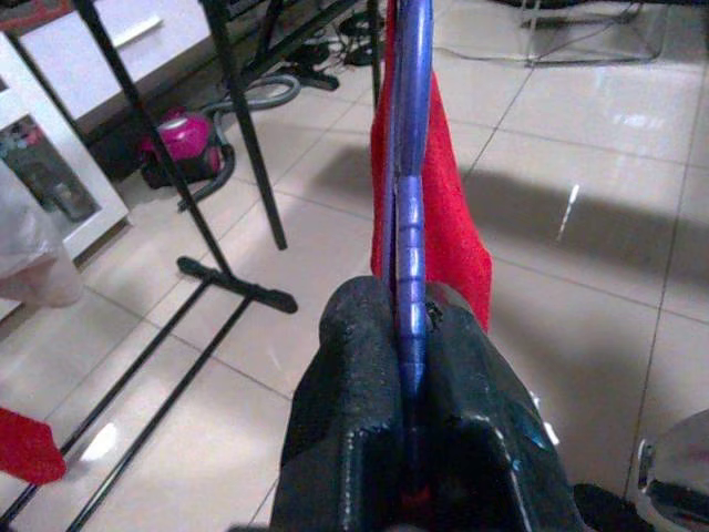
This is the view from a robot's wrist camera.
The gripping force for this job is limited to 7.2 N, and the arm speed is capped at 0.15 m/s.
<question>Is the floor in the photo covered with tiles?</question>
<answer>Yes, the floor is covered with glossy, light-coloured tiles.</answer>
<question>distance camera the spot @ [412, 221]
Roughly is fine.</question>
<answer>75 millimetres</answer>
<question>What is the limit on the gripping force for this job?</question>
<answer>7.2 N</answer>
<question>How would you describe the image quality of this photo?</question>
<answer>The image is somewhat grainy and soft, with visible noise.</answer>
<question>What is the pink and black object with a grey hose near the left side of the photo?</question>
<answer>It is a vacuum cleaner.</answer>
